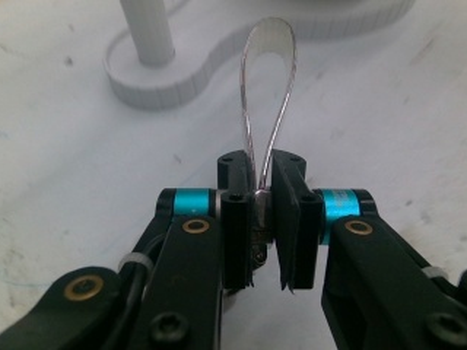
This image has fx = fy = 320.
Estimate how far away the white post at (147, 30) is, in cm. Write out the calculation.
Actual size ≈ 1.9 cm
Edge pixels: (131, 36), (168, 24)
Size in pixels = √((168 - 131)² + (36 - 24)²) = 39 px
Distance from the camera = focal length × actual size / size in pixels = 320 × 1.9 / 39 = 15.6 cm
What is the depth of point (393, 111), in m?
0.17
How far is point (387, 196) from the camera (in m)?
0.14
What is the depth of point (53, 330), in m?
0.05
